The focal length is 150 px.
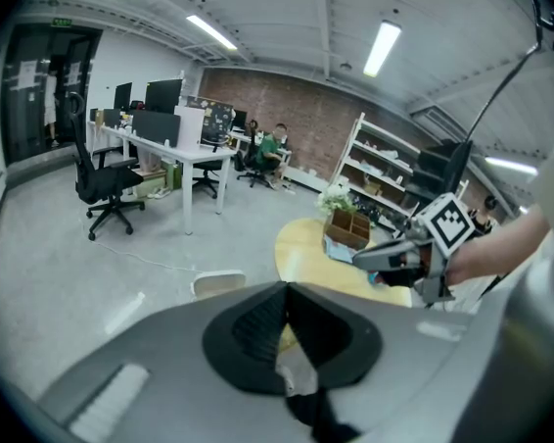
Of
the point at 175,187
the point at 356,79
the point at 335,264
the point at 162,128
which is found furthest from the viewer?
the point at 356,79

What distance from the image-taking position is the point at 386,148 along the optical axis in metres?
2.660

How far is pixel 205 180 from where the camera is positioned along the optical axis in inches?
79.07

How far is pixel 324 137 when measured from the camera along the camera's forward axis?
3.040 metres

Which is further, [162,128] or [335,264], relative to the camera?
[162,128]

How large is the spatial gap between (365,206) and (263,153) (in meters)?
2.316

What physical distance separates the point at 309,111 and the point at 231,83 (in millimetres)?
2335

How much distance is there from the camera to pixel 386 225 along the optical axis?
118.15 inches

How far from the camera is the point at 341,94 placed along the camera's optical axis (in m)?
2.496

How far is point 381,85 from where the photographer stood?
191.1 cm

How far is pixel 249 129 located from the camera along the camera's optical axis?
10.732ft

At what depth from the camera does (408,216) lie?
263.7 cm

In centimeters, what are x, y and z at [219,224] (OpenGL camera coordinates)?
(-63.2, -4.3, -157.9)

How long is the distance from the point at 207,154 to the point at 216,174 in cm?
162.2

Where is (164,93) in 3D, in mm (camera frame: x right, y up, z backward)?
(-955, 1031, -789)

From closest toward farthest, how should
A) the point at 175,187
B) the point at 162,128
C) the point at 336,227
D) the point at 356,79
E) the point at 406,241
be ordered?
1. the point at 406,241
2. the point at 336,227
3. the point at 162,128
4. the point at 175,187
5. the point at 356,79

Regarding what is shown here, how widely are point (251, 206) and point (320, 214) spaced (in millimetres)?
1291

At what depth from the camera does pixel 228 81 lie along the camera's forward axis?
115.48 inches

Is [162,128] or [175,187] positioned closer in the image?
[162,128]

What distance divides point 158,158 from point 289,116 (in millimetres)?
2960

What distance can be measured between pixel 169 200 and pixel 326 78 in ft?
12.699

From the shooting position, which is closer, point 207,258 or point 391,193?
point 207,258

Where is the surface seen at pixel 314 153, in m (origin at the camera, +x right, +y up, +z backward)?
(0.908, 1.641, -3.262)
